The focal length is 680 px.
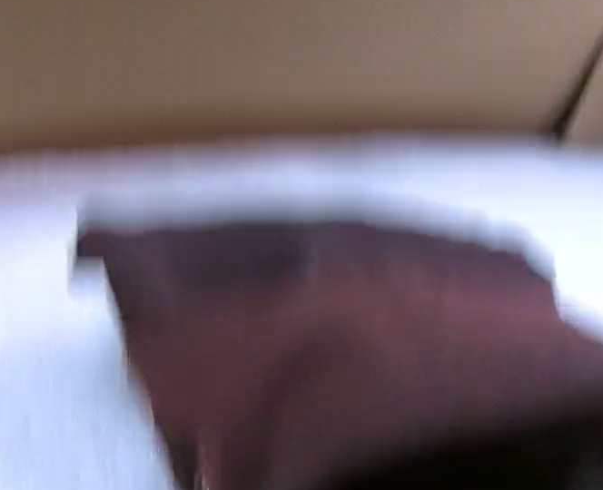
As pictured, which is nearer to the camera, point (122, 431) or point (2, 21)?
point (122, 431)

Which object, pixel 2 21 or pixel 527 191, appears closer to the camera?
pixel 2 21

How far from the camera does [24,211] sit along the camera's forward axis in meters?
0.30

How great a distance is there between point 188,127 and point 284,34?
7.6 cm

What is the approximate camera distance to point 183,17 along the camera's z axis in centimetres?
33.8

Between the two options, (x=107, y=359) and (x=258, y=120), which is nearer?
(x=107, y=359)

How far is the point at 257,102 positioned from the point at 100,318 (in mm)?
188

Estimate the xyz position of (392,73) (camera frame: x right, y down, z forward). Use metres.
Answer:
(0.058, -0.112, 0.426)

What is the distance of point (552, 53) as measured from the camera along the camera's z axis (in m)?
0.47

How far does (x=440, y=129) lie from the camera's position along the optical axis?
1.574 feet

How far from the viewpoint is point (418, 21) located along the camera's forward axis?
1.328ft

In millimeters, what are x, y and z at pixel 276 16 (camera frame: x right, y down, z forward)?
(-13, -128, 362)

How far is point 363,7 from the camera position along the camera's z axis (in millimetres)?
382

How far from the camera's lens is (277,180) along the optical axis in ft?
1.22

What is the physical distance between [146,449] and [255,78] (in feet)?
0.79

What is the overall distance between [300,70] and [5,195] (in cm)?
18.3

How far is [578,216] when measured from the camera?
0.43 metres
